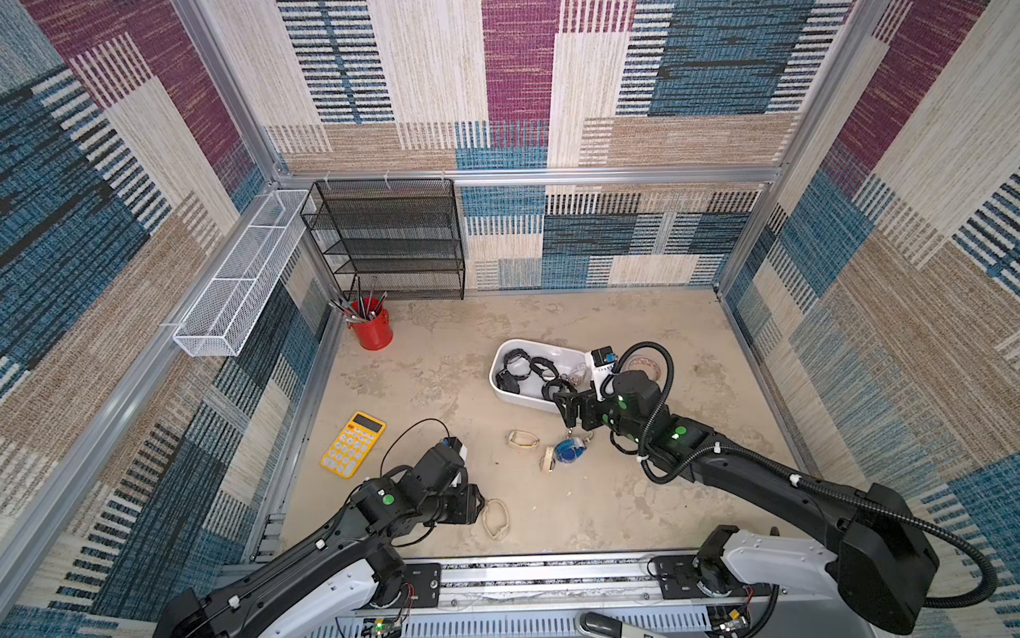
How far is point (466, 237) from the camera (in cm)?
112.6
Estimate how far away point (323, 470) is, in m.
0.893
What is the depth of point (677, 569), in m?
0.760
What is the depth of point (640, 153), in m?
0.938
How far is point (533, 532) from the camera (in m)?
0.815
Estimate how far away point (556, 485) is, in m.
0.871
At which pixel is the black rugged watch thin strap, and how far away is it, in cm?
(517, 362), 106.8 cm
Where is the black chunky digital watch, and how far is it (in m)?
(506, 382), 0.962 m
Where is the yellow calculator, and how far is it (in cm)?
(354, 446), 91.5 cm
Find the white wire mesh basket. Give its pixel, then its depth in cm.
(280, 222), 91.6 cm
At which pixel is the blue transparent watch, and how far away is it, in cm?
(568, 450), 85.4 cm
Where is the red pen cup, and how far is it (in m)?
(376, 334), 1.103 m
